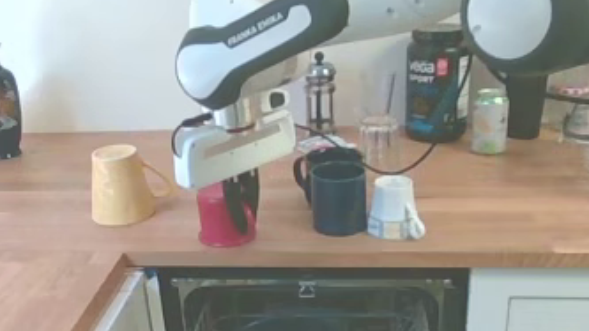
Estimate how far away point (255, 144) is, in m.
1.015
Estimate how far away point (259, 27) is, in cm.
74.7
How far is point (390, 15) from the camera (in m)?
0.687
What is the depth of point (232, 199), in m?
1.035
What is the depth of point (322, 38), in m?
0.712
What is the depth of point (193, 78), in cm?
82.2
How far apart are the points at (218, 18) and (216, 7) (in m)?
0.013
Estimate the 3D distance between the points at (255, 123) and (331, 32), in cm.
31.3
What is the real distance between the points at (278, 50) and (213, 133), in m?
0.243
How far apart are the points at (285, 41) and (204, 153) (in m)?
0.270
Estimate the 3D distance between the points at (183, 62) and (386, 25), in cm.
24.8
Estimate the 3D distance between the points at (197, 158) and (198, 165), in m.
0.011
